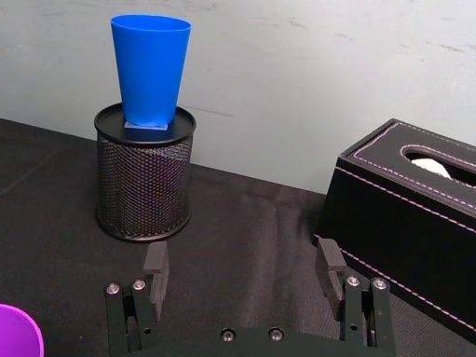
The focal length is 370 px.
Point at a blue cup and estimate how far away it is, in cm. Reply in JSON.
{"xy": [151, 41], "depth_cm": 26.5}
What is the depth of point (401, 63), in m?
0.564
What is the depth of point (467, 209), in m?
0.242
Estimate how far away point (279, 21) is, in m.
0.592
